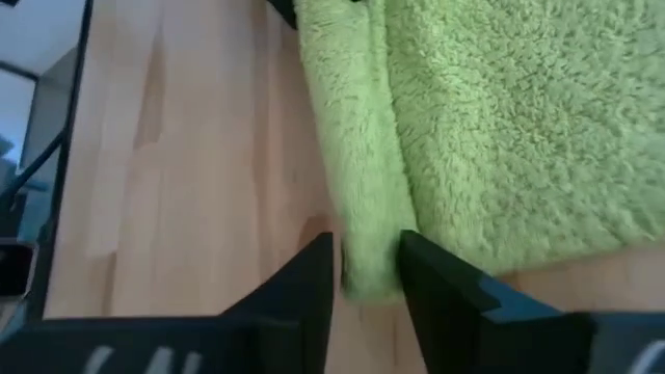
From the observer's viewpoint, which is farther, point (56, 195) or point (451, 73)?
point (56, 195)

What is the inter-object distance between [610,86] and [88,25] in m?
0.418

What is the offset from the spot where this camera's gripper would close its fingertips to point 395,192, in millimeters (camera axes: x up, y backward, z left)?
(17, -4, -9)

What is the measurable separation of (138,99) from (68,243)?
0.125m

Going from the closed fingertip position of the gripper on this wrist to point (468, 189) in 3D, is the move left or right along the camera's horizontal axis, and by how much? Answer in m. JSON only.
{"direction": "right", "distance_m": 0.032}

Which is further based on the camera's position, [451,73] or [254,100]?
[254,100]

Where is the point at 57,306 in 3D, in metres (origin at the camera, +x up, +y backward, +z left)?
(-0.087, -0.244, 0.205)

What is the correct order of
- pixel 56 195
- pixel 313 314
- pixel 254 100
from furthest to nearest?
pixel 56 195 → pixel 254 100 → pixel 313 314

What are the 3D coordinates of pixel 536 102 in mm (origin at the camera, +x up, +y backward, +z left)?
(27, -107, -64)

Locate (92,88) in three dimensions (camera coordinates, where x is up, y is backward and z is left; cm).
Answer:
(8.6, -29.0, 21.3)

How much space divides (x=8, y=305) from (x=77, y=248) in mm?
58

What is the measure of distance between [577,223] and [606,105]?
0.036 metres

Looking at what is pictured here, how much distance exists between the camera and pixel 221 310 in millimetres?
160

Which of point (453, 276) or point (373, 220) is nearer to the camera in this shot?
point (453, 276)

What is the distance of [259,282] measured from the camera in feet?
0.497

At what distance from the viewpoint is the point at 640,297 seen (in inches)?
3.38

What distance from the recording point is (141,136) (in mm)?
231

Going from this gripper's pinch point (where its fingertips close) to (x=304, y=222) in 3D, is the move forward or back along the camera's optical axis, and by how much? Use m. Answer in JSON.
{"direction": "forward", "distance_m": 0.036}

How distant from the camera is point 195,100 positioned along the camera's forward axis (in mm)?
205

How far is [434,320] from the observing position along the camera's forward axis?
7.6 cm

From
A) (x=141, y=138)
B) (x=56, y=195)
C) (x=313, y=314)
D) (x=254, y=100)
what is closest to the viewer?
(x=313, y=314)

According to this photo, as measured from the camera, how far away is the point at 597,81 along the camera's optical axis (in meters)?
0.099

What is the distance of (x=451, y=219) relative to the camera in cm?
11.0

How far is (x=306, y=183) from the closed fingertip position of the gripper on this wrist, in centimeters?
5.1

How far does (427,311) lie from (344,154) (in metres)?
0.054

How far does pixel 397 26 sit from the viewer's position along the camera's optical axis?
13.6 cm

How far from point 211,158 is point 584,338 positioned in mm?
182
